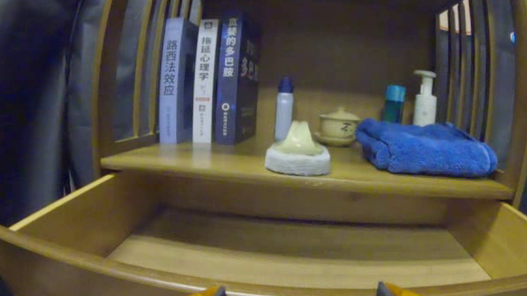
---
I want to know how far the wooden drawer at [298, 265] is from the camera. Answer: Around 33.6 cm
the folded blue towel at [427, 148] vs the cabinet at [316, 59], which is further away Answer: The cabinet
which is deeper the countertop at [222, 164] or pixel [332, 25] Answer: Pixel [332, 25]
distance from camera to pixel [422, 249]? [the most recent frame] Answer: Around 36.0 cm
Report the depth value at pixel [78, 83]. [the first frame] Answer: Around 64.8 cm
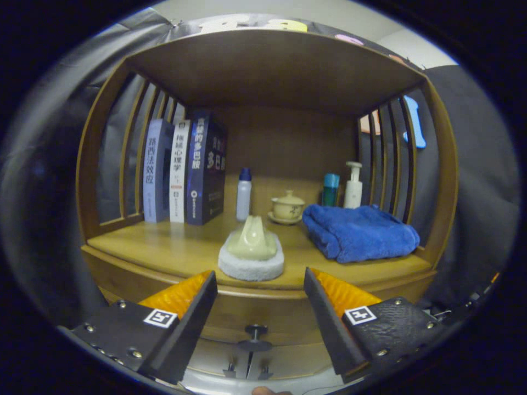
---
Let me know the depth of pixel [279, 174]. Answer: Around 50.2 cm
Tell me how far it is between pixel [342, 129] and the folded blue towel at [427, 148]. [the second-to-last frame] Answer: Around 21.2 cm
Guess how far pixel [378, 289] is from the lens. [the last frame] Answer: Around 15.0 cm
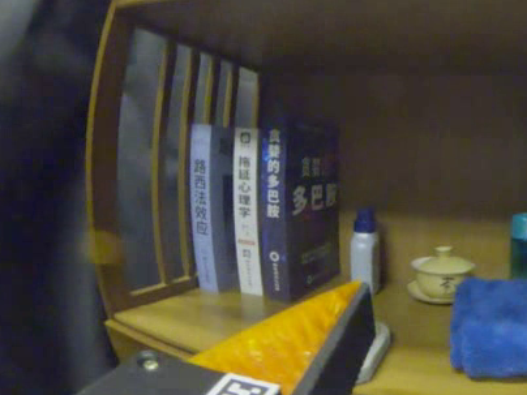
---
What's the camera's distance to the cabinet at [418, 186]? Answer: Around 60.1 cm
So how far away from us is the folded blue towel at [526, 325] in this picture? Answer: Around 31.9 cm
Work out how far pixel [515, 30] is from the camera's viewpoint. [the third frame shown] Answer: Around 33.5 cm
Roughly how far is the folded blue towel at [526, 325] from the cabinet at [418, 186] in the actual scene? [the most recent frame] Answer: Around 32.6 cm
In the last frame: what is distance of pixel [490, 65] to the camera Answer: Around 47.7 cm
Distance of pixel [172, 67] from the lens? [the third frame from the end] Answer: Around 49.7 cm
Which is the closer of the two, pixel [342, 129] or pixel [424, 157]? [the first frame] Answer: Pixel [424, 157]
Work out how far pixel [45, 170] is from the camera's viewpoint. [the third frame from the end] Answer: Around 60.5 cm
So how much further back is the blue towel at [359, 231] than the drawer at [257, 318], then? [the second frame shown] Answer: Around 6.6 cm
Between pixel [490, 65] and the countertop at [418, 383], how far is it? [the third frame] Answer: Around 45.7 cm
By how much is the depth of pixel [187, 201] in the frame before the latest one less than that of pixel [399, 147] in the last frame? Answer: 26.3 cm
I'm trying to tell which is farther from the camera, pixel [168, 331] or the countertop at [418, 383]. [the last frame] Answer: Pixel [168, 331]
